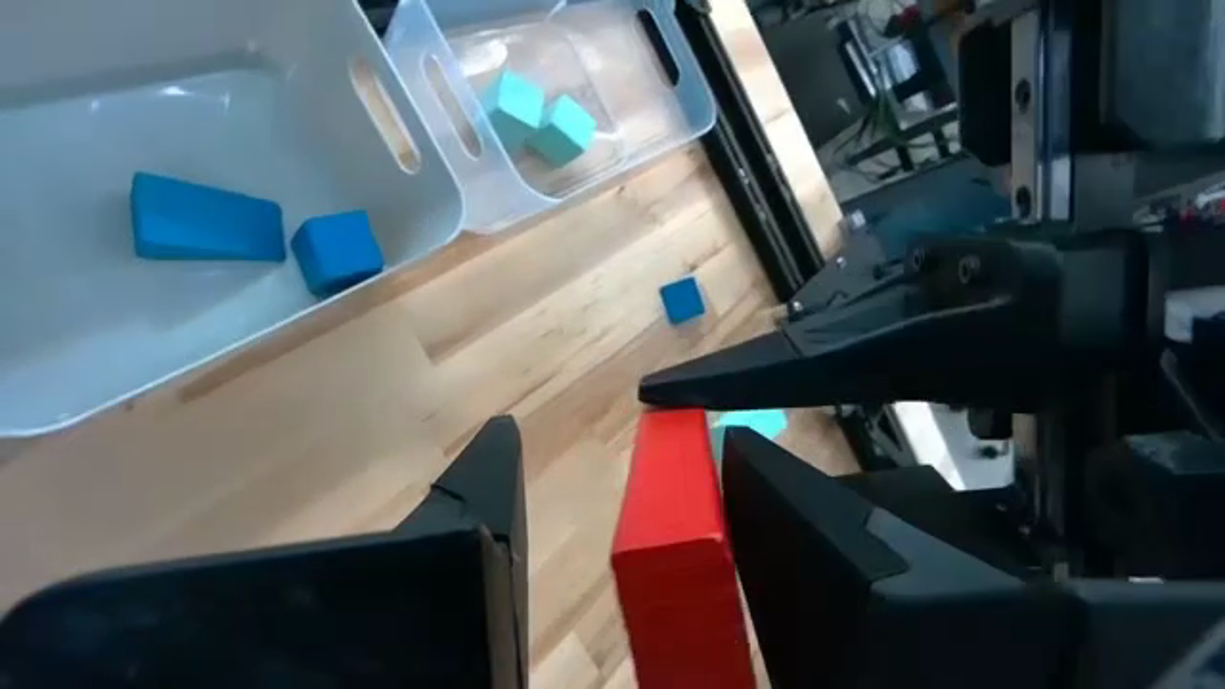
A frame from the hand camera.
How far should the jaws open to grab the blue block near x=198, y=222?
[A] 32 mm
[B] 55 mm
A
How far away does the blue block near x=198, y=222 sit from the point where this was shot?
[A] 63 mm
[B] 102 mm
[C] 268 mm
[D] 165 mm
C
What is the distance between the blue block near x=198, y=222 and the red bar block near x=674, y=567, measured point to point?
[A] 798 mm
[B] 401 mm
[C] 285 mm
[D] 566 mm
C
